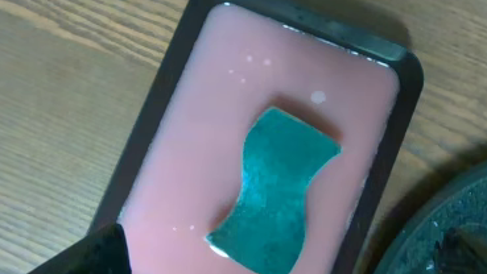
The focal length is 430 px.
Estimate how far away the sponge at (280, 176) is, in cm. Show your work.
Actual span ~ 11.5 cm
Edge pixels: (245, 267), (302, 121)
Apparent span = sqrt((302 - 245)**2 + (267 - 121)**2) = 157 px
Distance = focal length * actual span / apparent span = 430 * 11.5 / 157 = 31.5 cm
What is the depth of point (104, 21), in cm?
35.9
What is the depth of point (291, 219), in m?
0.32
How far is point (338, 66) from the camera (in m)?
0.36
